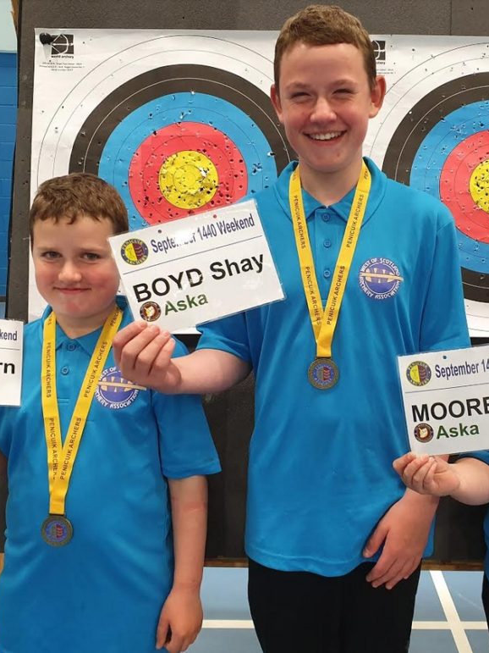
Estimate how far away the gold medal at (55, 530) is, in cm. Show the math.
Opposite edges: (57, 514), (57, 546)
Real span: about 6.0 cm
Apparent span = 546 - 514 = 32 px
Focal length: about 640 px
Depth = focal length * real span / apparent span = 640 * 6.0 / 32 = 120.0 cm
